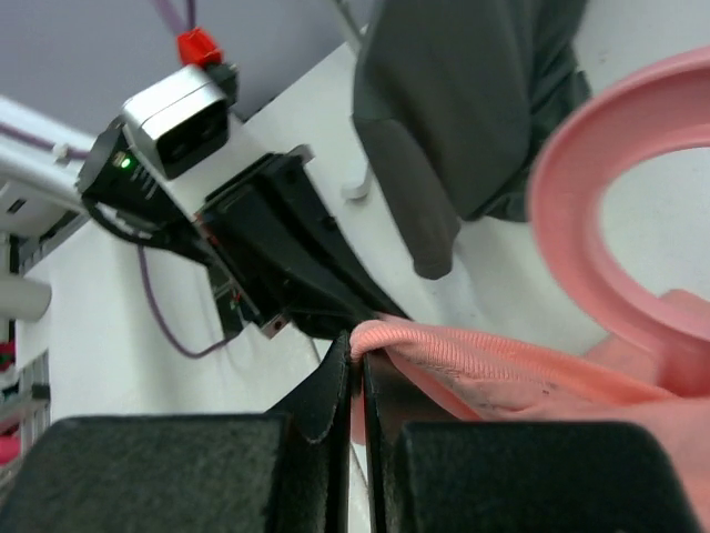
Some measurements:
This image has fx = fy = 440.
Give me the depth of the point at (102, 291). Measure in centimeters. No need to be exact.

77 centimeters, roughly.

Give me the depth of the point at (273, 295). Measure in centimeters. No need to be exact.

26 centimeters, roughly.

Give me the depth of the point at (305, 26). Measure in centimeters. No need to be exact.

69 centimeters, roughly.

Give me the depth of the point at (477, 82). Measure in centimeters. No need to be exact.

37 centimeters, roughly.

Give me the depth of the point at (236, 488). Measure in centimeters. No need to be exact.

3 centimeters, roughly.

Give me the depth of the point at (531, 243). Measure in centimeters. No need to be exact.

46 centimeters, roughly.

